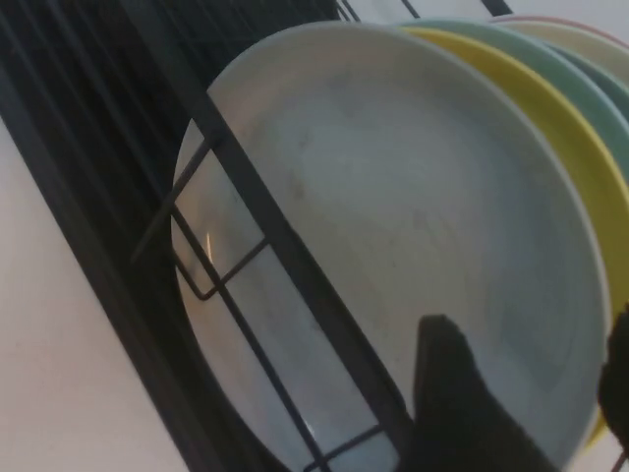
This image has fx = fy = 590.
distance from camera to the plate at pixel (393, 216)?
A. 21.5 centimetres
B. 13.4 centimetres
A
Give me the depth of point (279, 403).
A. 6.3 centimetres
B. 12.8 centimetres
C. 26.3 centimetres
C
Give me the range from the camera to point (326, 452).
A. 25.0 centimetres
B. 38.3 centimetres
A
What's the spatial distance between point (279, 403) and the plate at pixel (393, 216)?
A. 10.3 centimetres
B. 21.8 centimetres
A
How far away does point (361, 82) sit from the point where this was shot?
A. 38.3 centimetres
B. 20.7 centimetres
B
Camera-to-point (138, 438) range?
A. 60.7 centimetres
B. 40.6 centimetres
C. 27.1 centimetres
C
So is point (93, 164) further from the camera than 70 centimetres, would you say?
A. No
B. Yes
A
